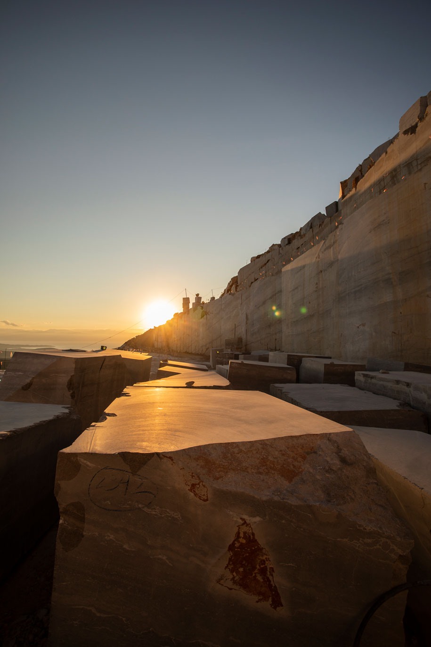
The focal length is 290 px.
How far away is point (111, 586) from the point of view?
1.10m

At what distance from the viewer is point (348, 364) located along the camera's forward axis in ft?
14.2

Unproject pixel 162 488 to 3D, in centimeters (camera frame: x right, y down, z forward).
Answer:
(-20, 62, 111)

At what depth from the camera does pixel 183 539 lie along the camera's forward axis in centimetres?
109

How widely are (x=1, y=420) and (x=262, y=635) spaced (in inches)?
67.1

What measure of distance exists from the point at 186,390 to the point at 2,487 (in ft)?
4.68

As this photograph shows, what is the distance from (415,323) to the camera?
491cm

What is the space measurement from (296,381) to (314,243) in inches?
225

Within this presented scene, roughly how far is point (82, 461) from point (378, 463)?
53.1 inches

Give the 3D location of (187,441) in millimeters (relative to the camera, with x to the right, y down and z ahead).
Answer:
(-115, 489, 1224)

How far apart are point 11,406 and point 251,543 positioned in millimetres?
1940

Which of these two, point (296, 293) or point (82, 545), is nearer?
point (82, 545)

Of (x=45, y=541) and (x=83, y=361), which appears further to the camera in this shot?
(x=83, y=361)

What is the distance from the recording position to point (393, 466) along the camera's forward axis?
138 centimetres

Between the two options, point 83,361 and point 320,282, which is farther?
point 320,282

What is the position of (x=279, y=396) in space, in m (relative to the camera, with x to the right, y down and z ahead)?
(0.73, 0.83, 3.37)

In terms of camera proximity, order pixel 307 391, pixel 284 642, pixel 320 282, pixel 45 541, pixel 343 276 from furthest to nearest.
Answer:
pixel 320 282 > pixel 343 276 > pixel 307 391 > pixel 45 541 > pixel 284 642

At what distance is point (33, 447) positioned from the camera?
1729mm

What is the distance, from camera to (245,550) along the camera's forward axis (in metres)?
1.07

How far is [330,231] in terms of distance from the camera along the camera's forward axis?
830 centimetres

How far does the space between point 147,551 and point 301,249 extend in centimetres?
1040

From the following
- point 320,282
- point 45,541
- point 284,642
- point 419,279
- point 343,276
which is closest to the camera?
point 284,642

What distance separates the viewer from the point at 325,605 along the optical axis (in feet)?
3.42
